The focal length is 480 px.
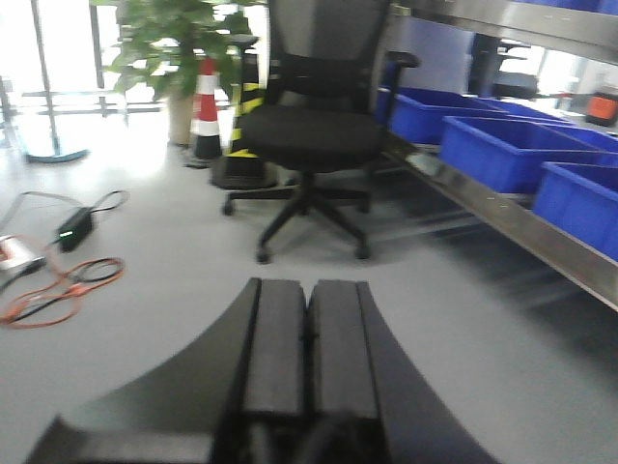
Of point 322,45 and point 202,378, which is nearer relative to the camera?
point 202,378

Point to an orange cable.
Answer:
(58, 295)

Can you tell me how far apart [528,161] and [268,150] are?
2.559ft

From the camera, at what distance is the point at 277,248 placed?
5.796ft

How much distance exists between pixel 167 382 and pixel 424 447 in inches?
1.61

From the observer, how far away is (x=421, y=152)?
1.786 meters

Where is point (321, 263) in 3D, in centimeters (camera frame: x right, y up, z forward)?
(7.3, -19.7, 170.9)

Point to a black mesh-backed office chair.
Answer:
(309, 135)

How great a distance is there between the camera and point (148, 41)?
7.538 ft

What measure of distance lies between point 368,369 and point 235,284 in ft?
4.885

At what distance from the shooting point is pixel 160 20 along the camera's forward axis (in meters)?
2.219

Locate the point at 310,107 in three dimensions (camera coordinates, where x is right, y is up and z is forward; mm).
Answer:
(40, 419, 1976)

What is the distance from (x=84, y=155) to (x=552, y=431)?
220.2cm

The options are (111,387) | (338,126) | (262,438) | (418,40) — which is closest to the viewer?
(262,438)

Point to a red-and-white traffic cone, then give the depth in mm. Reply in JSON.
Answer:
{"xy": [205, 107], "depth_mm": 2321}

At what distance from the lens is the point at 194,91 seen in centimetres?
237.0

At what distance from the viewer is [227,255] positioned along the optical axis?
66.59 inches

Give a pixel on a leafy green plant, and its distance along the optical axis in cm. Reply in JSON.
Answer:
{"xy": [175, 40], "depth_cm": 232.8}

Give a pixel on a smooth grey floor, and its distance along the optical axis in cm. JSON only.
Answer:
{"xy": [454, 330], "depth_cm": 146.4}

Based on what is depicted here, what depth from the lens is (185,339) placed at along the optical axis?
1.306 meters

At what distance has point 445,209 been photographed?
7.232 ft

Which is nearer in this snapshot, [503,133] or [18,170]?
[503,133]
